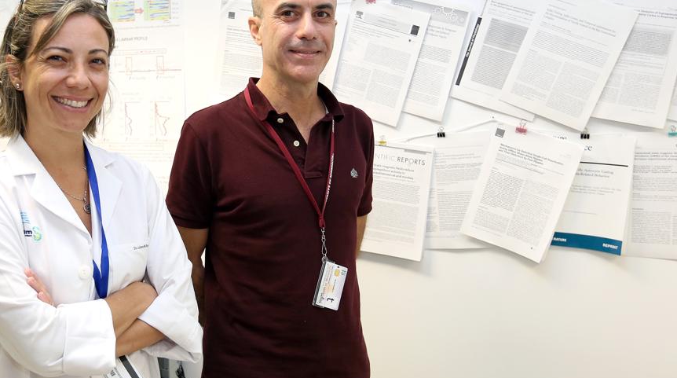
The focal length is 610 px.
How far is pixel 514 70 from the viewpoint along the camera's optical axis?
1.89 meters

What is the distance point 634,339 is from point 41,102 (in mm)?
1779

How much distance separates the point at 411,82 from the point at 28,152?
3.98ft

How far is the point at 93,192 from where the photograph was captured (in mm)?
1174

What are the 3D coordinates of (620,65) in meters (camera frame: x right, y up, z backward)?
(0.82, 0.36, -1.84)

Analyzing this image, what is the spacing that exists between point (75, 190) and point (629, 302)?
1.62 metres

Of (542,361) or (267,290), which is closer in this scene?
(267,290)

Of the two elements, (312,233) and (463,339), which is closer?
(312,233)

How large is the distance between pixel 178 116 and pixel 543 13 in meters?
1.26

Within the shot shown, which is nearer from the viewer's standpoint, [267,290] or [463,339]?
[267,290]

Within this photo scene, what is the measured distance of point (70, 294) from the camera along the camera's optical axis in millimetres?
1078

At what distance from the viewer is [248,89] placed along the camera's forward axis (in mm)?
1431

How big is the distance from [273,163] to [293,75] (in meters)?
0.20

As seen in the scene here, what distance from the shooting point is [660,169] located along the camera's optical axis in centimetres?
186

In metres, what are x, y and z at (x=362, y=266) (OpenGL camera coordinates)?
(0.08, -0.26, -2.10)

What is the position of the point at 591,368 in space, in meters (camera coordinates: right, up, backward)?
(0.78, -0.56, -1.97)

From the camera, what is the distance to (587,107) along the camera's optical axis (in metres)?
1.85

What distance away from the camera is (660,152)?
1.85 meters

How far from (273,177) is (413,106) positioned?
774 mm

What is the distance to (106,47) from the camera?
117 centimetres

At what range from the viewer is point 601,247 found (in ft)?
6.21
